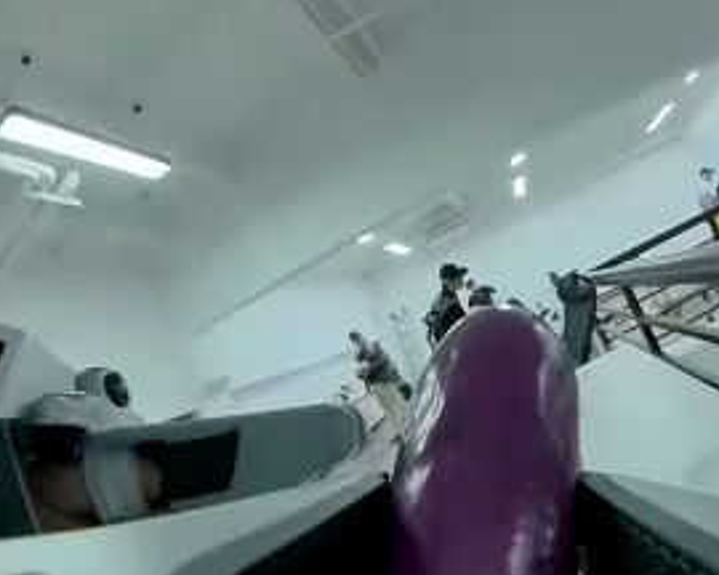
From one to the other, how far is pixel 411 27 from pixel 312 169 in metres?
1.418

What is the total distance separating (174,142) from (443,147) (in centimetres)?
215.8

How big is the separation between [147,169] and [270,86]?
43.76 inches

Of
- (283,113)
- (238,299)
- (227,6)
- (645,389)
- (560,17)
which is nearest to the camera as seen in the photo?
(645,389)

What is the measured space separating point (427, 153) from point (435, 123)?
0.815ft

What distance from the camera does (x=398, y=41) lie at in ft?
9.815

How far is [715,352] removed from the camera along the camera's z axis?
2.096 m

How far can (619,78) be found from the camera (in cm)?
253.6

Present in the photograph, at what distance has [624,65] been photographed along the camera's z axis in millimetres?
2495

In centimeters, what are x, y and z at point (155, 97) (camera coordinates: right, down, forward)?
(-146.6, -127.7, 268.6)

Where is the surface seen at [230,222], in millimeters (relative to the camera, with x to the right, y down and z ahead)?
(-1219, -599, 3880)

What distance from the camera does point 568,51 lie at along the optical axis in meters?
2.619

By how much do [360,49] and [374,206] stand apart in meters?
1.255

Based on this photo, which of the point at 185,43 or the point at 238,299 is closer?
the point at 185,43

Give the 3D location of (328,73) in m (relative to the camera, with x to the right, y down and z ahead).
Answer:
(-0.315, -1.709, 3.117)

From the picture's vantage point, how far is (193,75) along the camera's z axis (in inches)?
103.97

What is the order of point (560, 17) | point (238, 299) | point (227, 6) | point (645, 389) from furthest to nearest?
point (238, 299)
point (560, 17)
point (227, 6)
point (645, 389)

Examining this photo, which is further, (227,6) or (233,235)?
(233,235)

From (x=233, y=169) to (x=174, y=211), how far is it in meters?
0.808

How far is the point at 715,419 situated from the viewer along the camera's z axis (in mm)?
462

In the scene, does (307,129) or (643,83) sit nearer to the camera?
(643,83)

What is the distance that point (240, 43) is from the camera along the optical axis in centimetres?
253.4

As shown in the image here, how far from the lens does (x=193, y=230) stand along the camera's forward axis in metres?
4.051
